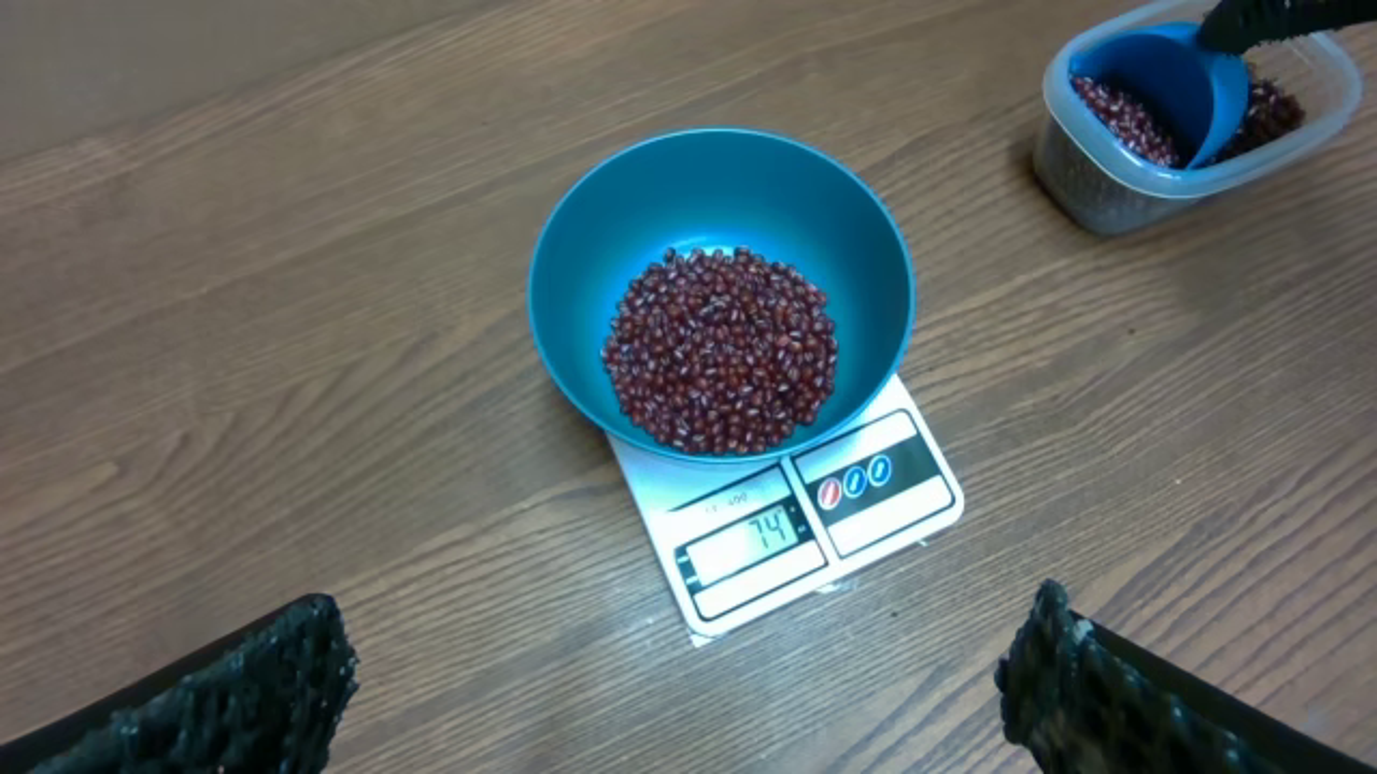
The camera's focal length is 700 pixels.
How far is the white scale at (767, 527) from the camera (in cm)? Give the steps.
Real span ≈ 15.0 cm
Edge pixels: (653, 542), (925, 428)
Span in pixels = √((925 - 653)² + (542 - 428)²) = 295 px
Distance from the camera = focal length · real span / span in pixels = 700 · 15.0 / 295 = 35.6 cm
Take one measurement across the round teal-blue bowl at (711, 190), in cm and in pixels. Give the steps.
Real span ≈ 16.7 cm
Edge pixels: (528, 294), (915, 294)
Span in pixels = 915 - 528 = 387 px
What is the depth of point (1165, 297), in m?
0.413
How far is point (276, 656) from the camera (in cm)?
8.0
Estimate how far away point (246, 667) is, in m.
0.074
